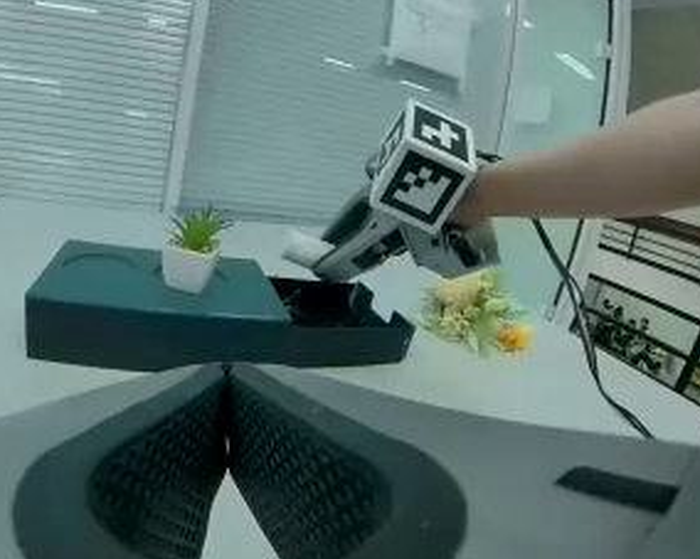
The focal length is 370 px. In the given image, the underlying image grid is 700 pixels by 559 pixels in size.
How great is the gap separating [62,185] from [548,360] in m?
1.010

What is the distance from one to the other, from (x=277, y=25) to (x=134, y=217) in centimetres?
61.1

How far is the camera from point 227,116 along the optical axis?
82.4 centimetres

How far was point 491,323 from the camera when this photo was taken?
58.5 centimetres

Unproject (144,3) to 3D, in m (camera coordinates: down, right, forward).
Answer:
(-0.618, -0.431, 0.594)

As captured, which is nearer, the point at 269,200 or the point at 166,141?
the point at 166,141

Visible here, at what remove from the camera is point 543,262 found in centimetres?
199.5

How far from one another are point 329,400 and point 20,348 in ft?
1.143

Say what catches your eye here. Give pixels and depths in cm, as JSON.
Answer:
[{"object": "box", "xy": [149, 313], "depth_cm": 29.6}]

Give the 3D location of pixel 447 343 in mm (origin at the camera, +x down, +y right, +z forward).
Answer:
(92, 139, 564)

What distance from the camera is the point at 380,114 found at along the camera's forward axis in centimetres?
106.3

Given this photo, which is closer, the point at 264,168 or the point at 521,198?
the point at 521,198

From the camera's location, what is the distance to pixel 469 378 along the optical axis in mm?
489

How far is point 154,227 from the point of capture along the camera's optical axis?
0.700 metres

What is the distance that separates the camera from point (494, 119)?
4.399 feet

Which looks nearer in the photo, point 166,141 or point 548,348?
point 548,348

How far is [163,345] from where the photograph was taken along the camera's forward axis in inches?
12.45

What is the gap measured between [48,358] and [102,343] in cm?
5.7
